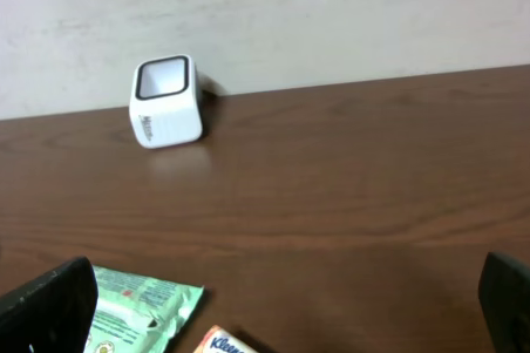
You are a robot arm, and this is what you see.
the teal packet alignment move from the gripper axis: left by 10 cm and down by 13 cm
